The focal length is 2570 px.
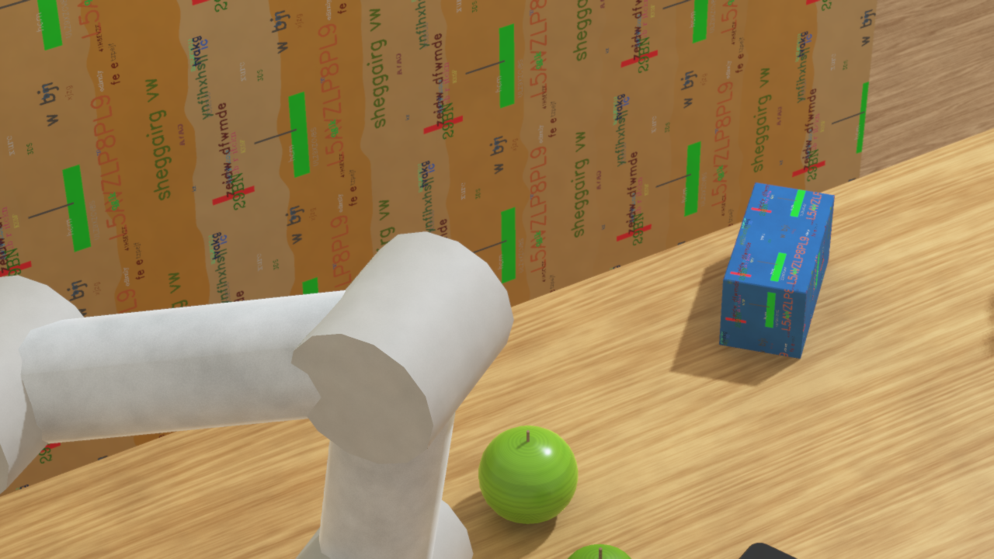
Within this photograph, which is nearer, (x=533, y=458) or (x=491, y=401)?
(x=533, y=458)

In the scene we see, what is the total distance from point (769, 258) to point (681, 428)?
16.5 centimetres

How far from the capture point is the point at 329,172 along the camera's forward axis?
7.886 ft

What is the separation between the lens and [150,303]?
2.38 metres

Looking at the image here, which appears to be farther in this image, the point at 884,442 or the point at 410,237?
the point at 884,442

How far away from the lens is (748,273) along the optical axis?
2089 mm

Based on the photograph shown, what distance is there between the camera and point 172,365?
1598 millimetres

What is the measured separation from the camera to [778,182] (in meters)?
2.73

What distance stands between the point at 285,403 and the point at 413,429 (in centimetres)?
8.6

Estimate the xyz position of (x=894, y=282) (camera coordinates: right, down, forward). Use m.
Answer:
(0.339, 0.002, 2.190)

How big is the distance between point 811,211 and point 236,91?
1.728 ft

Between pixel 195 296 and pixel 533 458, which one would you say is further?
pixel 195 296

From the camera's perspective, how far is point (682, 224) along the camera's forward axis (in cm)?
269.3

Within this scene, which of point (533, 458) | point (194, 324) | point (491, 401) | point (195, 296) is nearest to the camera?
point (194, 324)

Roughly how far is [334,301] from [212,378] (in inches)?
3.51

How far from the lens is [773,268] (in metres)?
2.09

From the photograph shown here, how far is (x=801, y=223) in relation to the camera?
7.018ft

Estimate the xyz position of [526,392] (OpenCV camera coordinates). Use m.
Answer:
(0.024, 0.092, 2.087)

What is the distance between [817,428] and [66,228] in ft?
2.29

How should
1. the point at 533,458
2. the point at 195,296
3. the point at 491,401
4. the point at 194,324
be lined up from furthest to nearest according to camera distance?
the point at 195,296
the point at 491,401
the point at 533,458
the point at 194,324

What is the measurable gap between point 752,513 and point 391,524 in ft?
1.33

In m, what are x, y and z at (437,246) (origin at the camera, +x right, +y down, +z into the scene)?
(-0.037, -0.021, 1.612)

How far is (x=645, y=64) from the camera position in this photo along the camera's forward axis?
2531 millimetres
